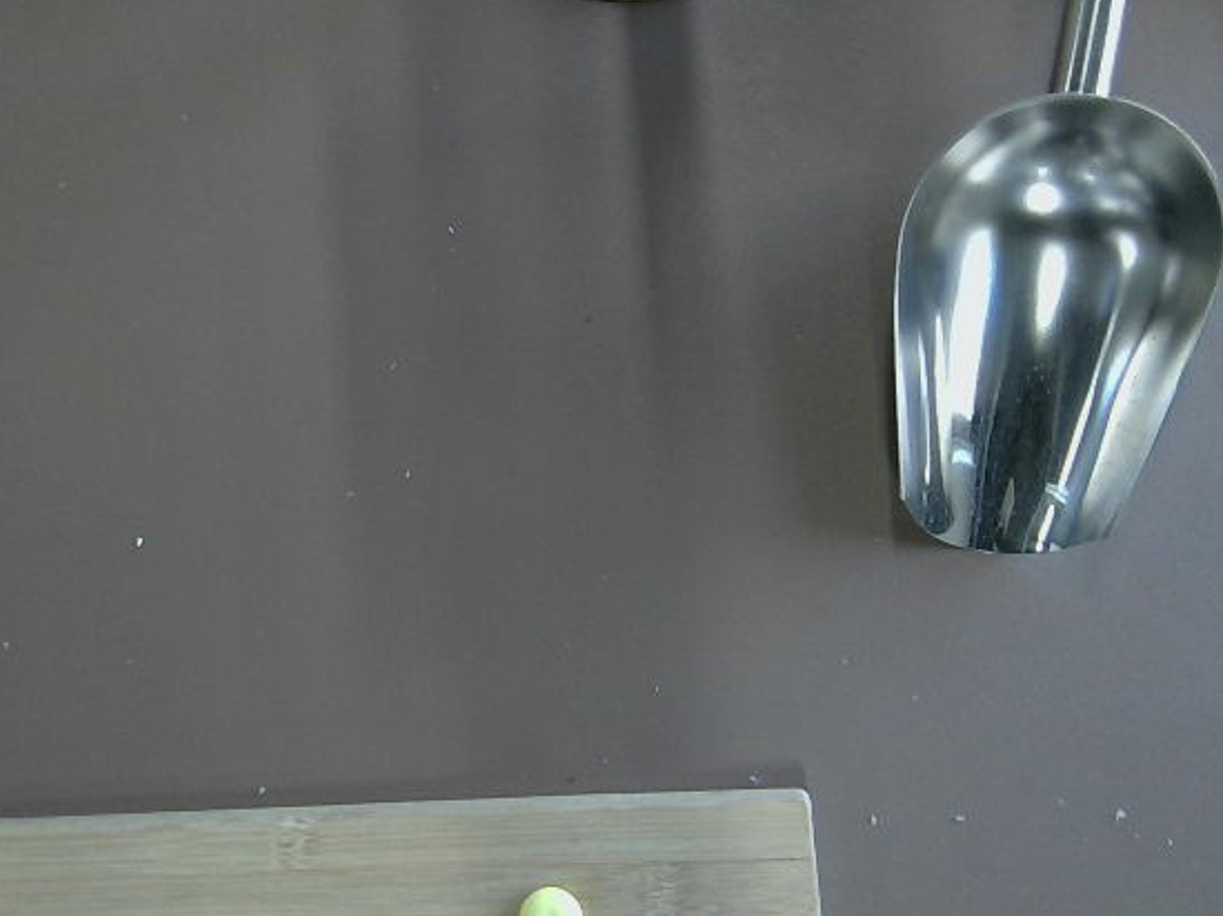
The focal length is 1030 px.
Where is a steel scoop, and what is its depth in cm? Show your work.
Position in the image: (1066, 236)
Edges: (914, 194), (1203, 314)
Size in the image = sqrt((1203 - 914)**2 + (314 - 194)**2) = 313 px
True size ~ 9.7 cm
Depth = focal length * true size / size in the image = 1030 * 9.7 / 313 = 31.9 cm
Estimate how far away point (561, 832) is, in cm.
36.1
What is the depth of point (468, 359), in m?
0.395
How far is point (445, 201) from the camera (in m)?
0.401
